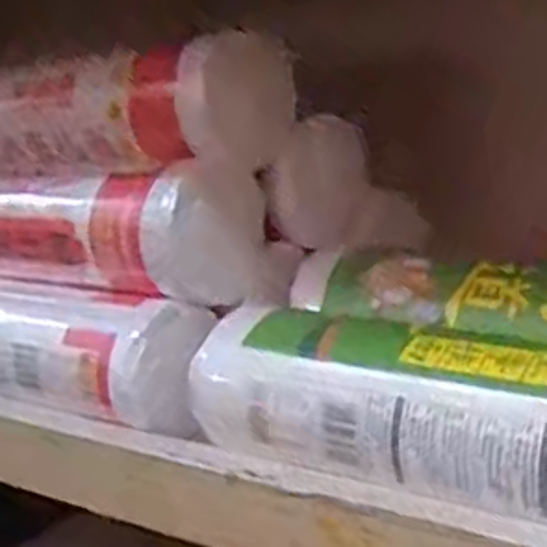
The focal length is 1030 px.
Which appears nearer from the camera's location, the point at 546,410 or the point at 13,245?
the point at 546,410

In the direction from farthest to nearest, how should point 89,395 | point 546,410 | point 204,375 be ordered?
1. point 89,395
2. point 204,375
3. point 546,410

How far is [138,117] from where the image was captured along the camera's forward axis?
0.505 metres

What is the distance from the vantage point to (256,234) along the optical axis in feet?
1.669

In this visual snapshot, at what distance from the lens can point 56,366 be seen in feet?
1.621

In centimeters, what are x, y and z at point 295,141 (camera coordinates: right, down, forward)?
(1.1, -6.5, 51.8)

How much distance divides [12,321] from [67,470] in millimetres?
79

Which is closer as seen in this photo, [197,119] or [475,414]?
[475,414]

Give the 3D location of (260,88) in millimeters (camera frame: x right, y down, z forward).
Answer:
(-6, -85, 483)

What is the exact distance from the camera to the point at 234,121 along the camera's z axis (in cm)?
47.4

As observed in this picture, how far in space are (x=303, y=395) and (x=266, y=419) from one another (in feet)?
0.065

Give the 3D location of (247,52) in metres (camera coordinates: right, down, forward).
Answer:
(-0.011, -0.099, 0.476)

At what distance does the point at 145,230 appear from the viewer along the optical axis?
18.17 inches

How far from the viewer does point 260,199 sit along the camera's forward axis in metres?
0.503

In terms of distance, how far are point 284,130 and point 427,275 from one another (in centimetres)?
10.9

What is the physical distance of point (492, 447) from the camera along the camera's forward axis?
0.350 meters

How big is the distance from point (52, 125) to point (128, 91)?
0.240ft

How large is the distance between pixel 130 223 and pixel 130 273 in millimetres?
26

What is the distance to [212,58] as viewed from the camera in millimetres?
472

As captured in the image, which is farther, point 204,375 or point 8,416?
point 8,416

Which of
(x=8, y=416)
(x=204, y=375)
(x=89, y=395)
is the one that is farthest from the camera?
(x=8, y=416)

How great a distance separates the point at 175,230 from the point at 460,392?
16.4 centimetres

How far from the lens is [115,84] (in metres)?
0.503
